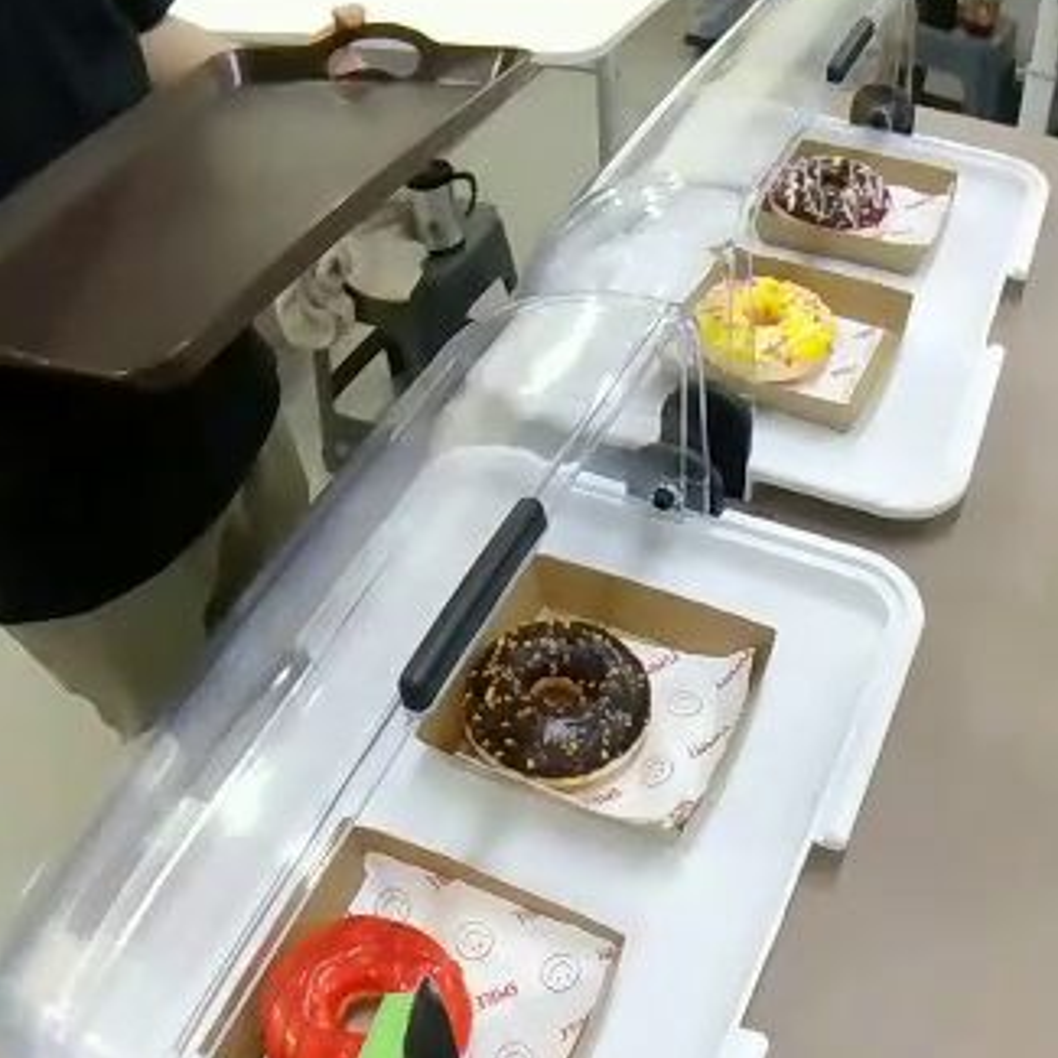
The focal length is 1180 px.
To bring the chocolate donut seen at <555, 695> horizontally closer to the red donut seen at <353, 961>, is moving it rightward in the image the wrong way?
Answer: yes
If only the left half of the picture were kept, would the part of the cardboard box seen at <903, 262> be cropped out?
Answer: yes
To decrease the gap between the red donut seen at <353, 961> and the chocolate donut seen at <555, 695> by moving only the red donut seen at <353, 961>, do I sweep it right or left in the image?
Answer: right
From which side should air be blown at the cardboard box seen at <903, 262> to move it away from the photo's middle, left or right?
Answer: left
